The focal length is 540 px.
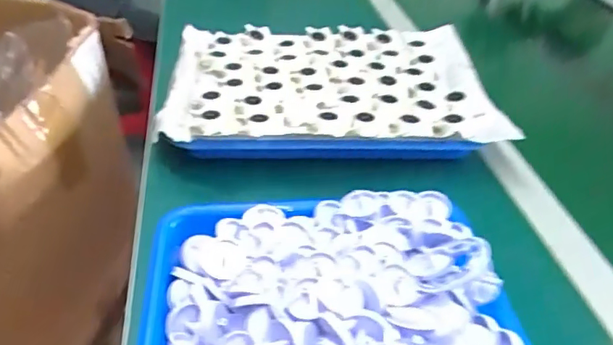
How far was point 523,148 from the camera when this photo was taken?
199.4 centimetres

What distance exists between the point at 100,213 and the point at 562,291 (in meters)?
0.546

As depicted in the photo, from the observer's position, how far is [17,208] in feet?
1.662

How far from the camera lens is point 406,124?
1.817ft

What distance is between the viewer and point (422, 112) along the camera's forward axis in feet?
1.858

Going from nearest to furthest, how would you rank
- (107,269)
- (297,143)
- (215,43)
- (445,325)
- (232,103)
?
(445,325)
(297,143)
(232,103)
(215,43)
(107,269)

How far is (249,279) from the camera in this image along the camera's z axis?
386 mm

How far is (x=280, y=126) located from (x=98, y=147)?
0.230 meters

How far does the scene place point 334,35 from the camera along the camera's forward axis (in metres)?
0.714

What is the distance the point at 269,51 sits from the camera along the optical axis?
66.0 cm

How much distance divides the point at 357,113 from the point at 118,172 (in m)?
0.307

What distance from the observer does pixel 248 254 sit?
40.3cm

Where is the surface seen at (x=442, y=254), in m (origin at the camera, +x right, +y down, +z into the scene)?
(0.103, 0.063, 0.409)

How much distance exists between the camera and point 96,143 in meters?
0.624

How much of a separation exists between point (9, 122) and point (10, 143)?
0.095 feet

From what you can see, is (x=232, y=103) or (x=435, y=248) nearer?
(x=435, y=248)

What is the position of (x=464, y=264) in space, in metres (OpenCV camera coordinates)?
(0.112, 0.065, 0.380)

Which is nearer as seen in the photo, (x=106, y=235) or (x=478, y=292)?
(x=478, y=292)

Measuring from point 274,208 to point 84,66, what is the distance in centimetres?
33.6

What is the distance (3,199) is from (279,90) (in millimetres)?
291

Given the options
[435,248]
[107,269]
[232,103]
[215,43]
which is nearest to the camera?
[435,248]

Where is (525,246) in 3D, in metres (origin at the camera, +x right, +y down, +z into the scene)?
(0.187, 0.063, 0.459)
